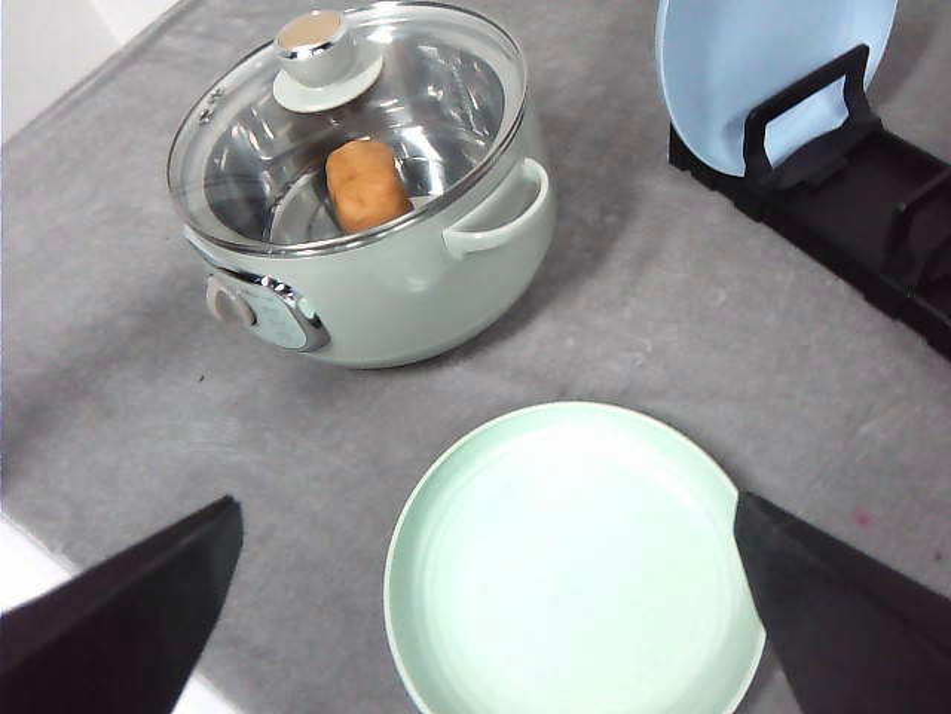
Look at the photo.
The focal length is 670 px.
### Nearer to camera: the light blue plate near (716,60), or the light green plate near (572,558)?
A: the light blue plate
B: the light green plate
B

